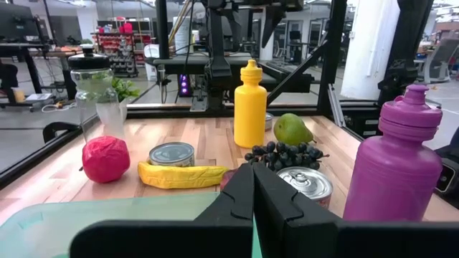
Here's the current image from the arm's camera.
Suppose a coordinate system puts the red ball at x=105, y=153 at a higher x than the yellow squeeze bottle at x=249, y=92. Toward which image side, left or right, does x increase? left
Splitting the picture with one vertical line so the yellow squeeze bottle at x=249, y=92 and the red ball at x=105, y=153 land on different sides, which side gets the red ball at x=105, y=153: right or left? left
